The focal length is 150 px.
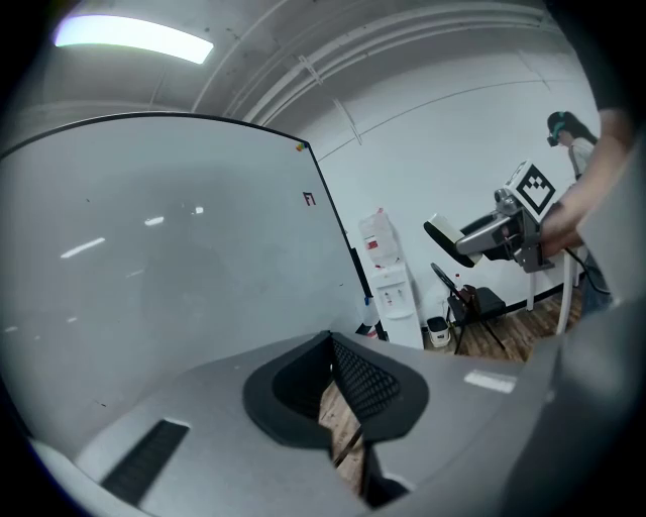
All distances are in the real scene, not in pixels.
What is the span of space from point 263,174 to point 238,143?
0.438 ft

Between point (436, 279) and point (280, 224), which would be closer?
point (280, 224)

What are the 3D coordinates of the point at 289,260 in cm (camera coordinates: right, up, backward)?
(-10.3, -0.7, -43.8)

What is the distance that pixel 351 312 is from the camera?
1.951 feet

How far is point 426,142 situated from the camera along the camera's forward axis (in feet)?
3.37

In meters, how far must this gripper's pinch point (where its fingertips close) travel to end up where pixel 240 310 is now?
0.28

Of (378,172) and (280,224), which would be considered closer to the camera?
(280,224)

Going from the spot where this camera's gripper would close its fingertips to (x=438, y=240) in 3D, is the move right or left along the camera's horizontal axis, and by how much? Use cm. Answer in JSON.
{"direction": "right", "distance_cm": 18.2}

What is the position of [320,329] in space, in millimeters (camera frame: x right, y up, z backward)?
(-13, -230, -459)

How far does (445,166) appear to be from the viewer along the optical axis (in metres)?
1.01

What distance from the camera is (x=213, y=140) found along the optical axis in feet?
1.05

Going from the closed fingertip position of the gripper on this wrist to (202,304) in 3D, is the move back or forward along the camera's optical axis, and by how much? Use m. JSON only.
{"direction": "forward", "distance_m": 0.142}

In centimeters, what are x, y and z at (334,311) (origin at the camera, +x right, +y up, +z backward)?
(3.5, -19.2, -52.4)

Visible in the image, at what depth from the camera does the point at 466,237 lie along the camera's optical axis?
0.613 feet

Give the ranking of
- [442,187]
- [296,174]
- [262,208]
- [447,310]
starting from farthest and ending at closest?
[447,310] > [442,187] > [296,174] > [262,208]

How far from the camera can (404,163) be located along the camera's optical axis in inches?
46.19

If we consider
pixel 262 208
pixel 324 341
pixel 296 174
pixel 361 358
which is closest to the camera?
pixel 361 358

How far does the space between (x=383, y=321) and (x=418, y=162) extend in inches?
59.06

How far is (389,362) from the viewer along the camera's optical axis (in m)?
0.06

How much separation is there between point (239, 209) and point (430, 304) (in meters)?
1.71

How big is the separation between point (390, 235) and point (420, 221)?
338 mm

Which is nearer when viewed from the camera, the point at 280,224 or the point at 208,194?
the point at 208,194

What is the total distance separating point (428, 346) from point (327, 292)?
1389mm

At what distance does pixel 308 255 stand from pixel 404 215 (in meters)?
1.18

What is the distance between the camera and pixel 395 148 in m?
1.18

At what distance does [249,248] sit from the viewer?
35.7 cm

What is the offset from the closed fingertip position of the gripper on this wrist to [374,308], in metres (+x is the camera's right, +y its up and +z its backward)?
(0.199, -0.157, -0.486)
